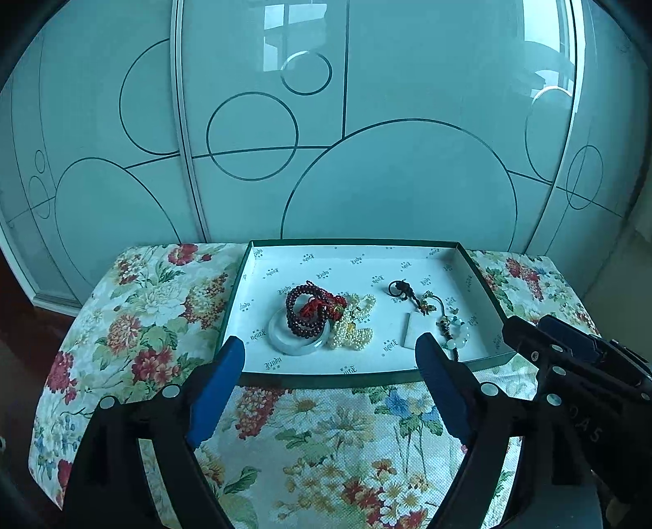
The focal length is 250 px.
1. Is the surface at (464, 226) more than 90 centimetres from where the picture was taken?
Nope.
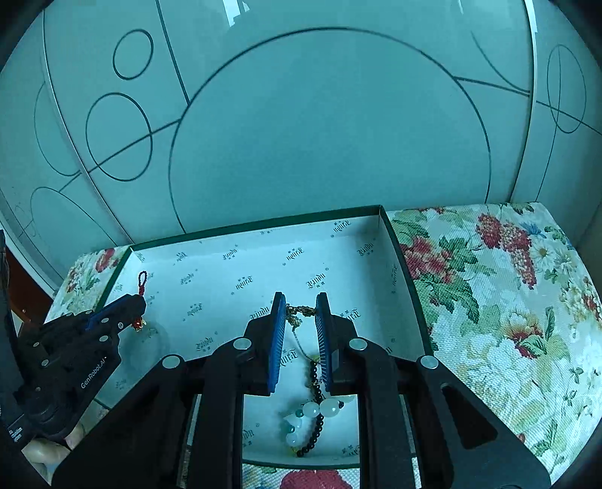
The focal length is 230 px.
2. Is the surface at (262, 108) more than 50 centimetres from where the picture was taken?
Nope.
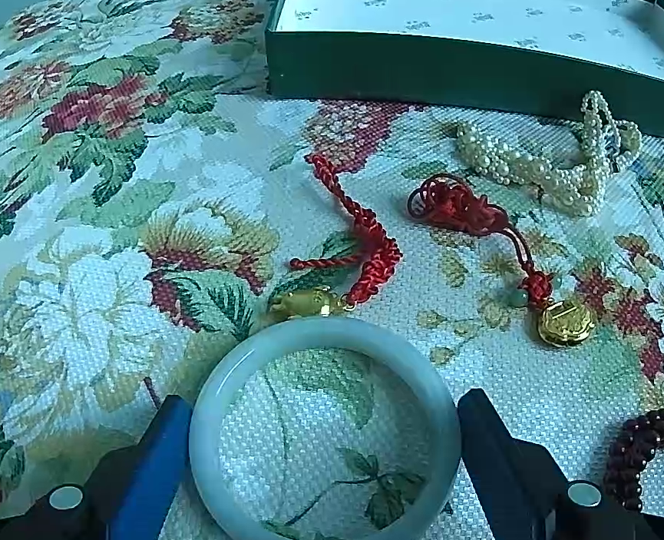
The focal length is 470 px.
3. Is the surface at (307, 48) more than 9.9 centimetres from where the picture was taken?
Yep.
